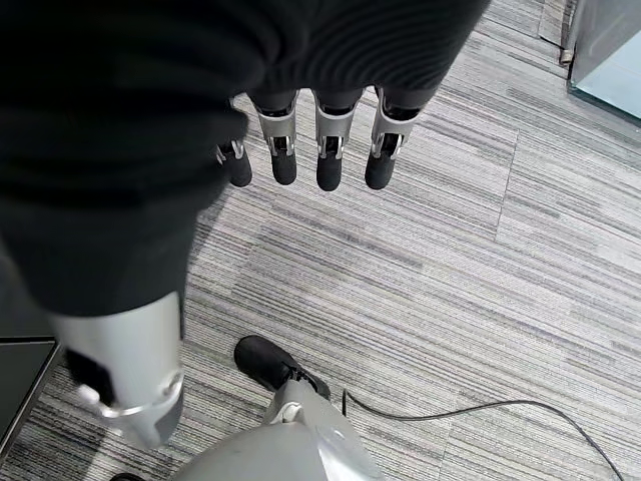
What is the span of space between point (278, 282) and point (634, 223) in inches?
31.77

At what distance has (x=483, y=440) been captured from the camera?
21.91 inches

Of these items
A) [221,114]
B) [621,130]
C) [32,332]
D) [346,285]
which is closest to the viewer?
[221,114]

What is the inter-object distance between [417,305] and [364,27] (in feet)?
1.959

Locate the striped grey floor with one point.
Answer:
[482,292]

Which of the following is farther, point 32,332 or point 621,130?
point 621,130

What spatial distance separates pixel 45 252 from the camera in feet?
0.200

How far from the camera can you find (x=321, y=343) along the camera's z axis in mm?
571

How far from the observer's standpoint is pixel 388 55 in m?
0.069

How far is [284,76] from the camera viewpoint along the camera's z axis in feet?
0.241

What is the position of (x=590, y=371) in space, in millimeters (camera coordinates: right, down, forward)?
(548, 222, 605)

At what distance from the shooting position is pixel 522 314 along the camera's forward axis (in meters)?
0.623

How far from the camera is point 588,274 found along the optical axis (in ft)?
2.164

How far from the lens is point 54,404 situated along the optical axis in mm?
508

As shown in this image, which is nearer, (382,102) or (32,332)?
(382,102)

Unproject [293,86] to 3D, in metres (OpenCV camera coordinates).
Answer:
(-0.003, -0.042, 0.078)

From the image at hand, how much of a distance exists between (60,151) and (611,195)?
999 mm

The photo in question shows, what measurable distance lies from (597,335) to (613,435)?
0.184 meters
